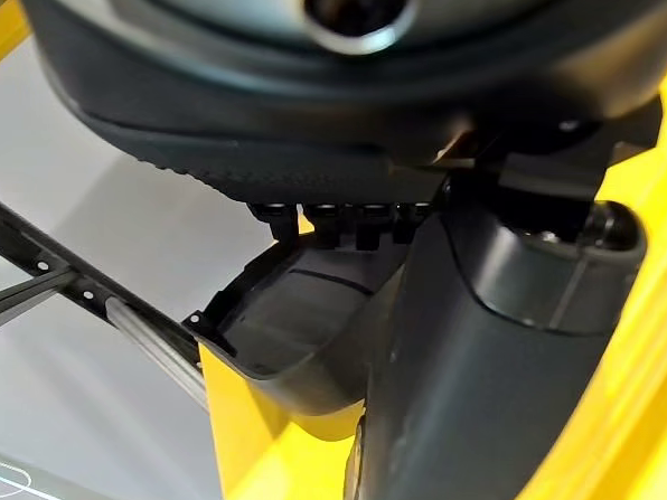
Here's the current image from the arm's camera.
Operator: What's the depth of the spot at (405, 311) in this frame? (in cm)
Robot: 7.0
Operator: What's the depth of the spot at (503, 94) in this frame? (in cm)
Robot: 4.6
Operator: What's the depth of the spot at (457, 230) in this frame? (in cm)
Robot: 5.6
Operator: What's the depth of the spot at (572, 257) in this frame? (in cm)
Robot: 4.7
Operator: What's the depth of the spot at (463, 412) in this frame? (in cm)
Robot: 5.9
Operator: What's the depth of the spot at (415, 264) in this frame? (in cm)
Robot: 6.8
